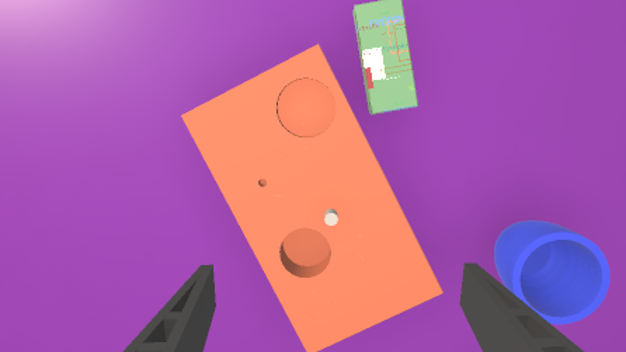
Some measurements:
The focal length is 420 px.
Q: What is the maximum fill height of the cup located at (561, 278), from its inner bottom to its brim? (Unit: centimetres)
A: 4.1 centimeters
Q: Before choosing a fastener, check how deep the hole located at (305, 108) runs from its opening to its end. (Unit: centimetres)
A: 0.5 centimeters
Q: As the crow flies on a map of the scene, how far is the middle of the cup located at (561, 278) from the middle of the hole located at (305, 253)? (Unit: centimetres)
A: 13.8 centimeters
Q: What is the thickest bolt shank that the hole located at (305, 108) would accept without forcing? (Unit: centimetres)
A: 3.4 centimeters
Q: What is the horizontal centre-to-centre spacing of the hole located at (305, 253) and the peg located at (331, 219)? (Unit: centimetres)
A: 2.8 centimeters
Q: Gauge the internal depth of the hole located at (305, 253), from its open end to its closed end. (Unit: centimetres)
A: 1.7 centimeters
